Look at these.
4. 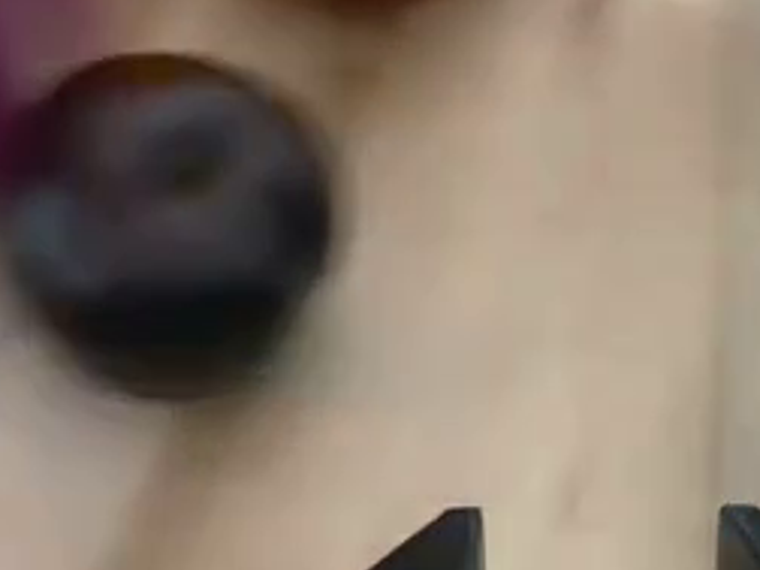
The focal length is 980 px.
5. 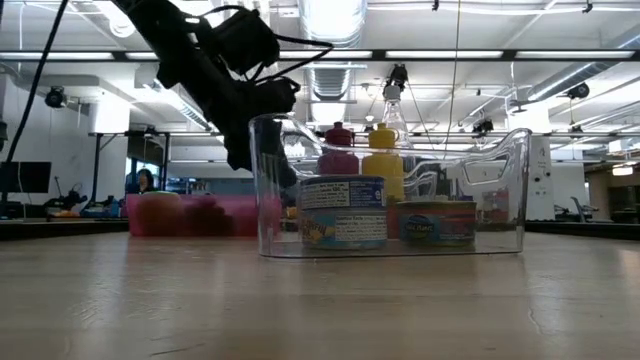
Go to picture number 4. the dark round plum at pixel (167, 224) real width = 5 cm.
